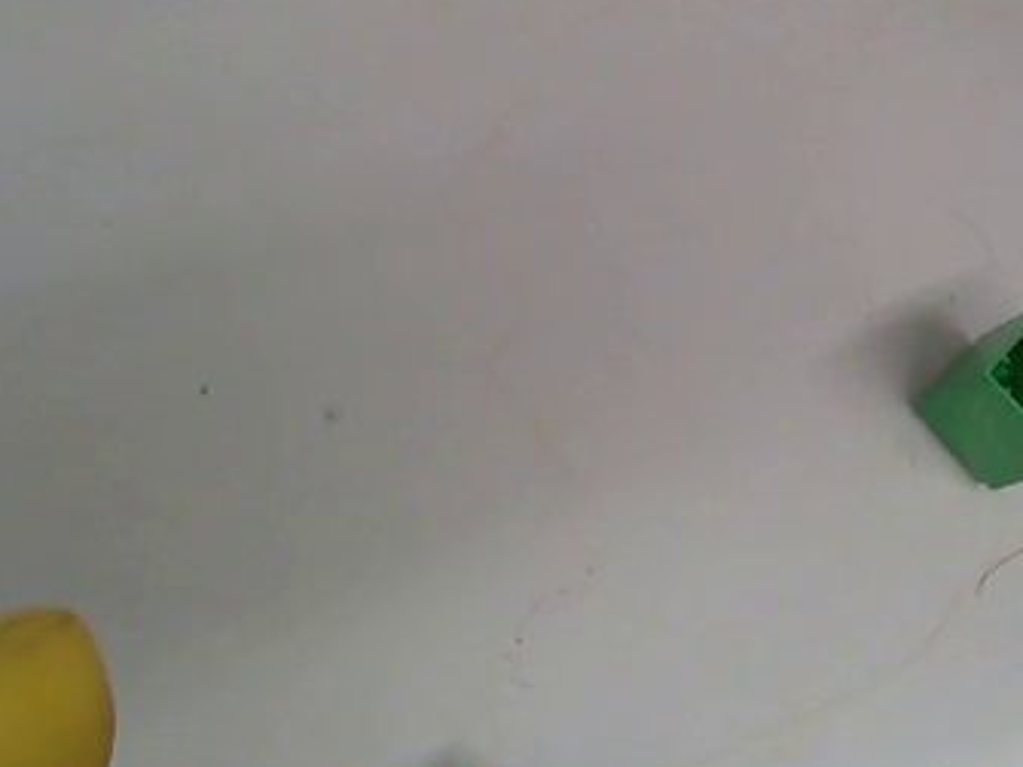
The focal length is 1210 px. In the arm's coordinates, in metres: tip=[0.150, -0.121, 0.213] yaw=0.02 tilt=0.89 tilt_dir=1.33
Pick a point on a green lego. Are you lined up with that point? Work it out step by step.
Green lego: at (1018, 407)
Where the gripper would land if it went straight down: (436, 712)
Error right in the picture: about 0.129 m
Error up in the picture: about 0.067 m
Picture right, in the arm's axes = (cos(yaw), sin(yaw)) = (cos(0.02), sin(0.02)) = (1.000, 0.020)
Picture up, in the arm's axes = (-sin(yaw), cos(yaw)) = (-0.020, 1.000)
Move = error right * picture right + error up * picture up = 0.129 * (1.000, 0.020) + 0.067 * (-0.020, 1.000) = (0.128, 0.070) m
New position = tip + move = (0.150, -0.121) + (0.128, 0.070) = (0.278, -0.051) m
Length of the move = sqrt(0.128^2 + 0.070^2) = 0.146 m
Lined up (within 0.02 m)? 0.146 >= 0.02, so no
